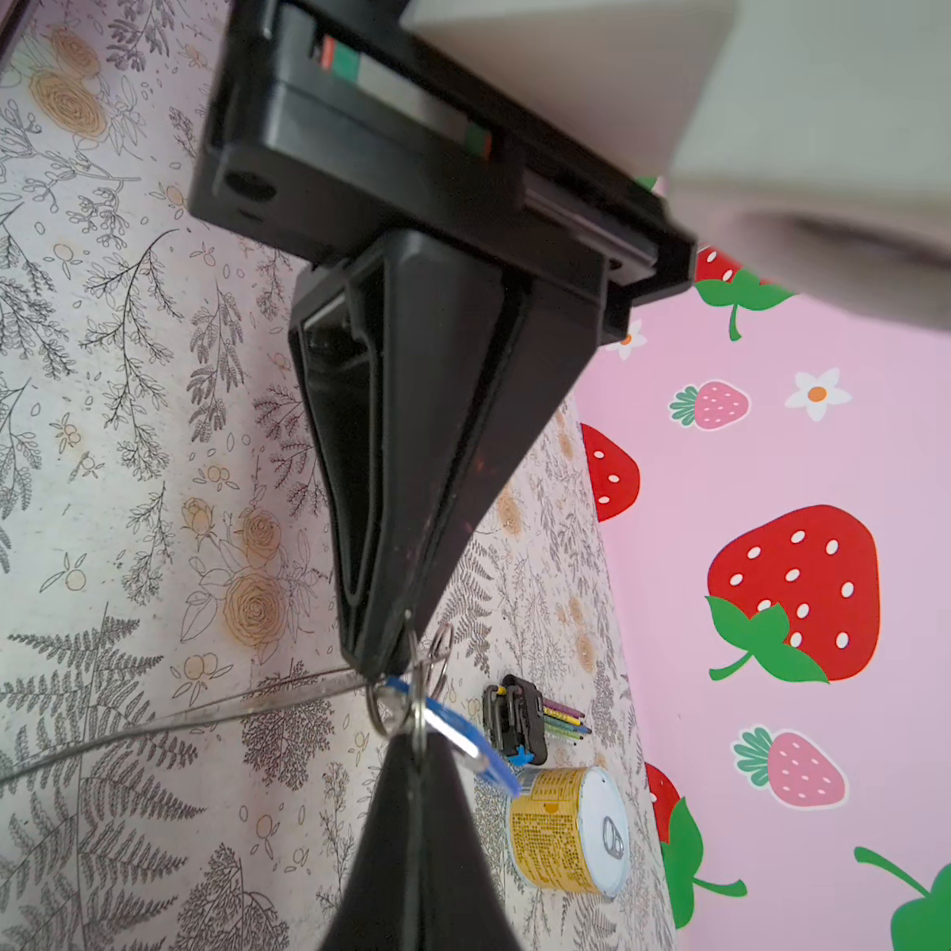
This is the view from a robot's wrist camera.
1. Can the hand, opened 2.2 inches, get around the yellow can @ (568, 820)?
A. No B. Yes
A
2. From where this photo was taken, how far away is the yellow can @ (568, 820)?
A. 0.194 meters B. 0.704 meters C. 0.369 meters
C
